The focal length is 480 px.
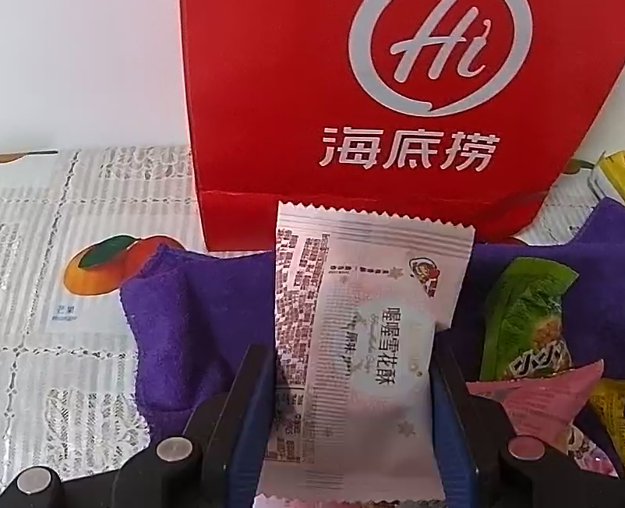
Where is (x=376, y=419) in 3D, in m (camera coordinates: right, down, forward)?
(0.015, 0.039, 0.107)

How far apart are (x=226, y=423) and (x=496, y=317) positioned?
195 mm

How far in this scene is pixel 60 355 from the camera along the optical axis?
0.240 meters

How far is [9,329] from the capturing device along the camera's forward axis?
0.800 feet

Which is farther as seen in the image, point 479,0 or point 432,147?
point 432,147

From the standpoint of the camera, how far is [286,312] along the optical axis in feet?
0.388

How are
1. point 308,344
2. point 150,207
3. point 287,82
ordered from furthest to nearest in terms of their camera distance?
point 150,207 > point 287,82 > point 308,344

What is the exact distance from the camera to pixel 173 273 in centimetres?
23.9

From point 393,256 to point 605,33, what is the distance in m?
0.173

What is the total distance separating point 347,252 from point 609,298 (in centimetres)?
26.1

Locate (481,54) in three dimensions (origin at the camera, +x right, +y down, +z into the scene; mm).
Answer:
(75, -89, 190)

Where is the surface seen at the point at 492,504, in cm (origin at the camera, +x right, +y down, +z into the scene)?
(2.9, 4.3, 6.9)

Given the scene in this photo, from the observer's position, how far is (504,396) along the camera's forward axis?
0.634ft

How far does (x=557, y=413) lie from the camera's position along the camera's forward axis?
0.177m

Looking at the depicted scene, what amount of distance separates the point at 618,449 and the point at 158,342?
0.257m

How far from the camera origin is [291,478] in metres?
0.112

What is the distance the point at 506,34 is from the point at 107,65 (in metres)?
0.261

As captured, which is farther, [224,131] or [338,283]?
[224,131]

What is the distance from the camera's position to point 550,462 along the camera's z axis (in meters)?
0.071

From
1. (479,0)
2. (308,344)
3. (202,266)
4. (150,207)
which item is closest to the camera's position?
(308,344)

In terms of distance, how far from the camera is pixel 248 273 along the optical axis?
248 mm

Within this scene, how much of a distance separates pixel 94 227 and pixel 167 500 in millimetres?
269
